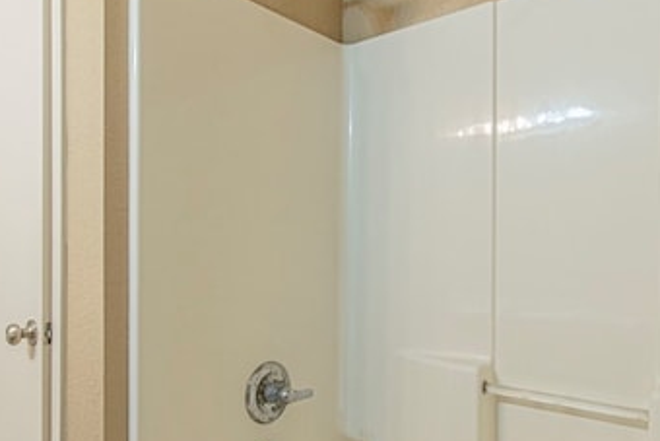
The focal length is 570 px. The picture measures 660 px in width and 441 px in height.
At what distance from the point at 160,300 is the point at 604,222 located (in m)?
0.96

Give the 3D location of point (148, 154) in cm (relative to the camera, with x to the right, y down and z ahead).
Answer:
(-37, -13, 121)

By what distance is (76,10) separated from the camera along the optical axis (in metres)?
1.30

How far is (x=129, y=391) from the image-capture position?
119 centimetres

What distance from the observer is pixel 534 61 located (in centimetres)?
132

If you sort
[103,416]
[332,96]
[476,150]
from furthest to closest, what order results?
[332,96], [476,150], [103,416]

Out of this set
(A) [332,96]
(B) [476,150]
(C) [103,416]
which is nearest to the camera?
(C) [103,416]

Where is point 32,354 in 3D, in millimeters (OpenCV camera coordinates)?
(-714, 328, 1398)

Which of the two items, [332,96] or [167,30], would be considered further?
[332,96]

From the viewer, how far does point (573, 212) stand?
48.8 inches

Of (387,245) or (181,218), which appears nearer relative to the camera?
(181,218)

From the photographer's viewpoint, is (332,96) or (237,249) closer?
(237,249)

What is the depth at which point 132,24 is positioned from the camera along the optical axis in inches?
47.9

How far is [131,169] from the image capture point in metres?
1.20

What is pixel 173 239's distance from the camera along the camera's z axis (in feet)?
4.08

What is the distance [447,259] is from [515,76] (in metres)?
0.47

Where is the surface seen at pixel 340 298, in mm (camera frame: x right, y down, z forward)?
(35, 231, 1653)

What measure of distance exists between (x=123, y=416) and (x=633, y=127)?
4.01 feet

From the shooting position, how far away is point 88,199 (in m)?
1.24

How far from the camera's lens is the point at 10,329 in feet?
4.71

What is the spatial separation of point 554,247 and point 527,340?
228 millimetres

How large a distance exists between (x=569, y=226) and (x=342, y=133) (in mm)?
706

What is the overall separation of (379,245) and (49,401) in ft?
2.96
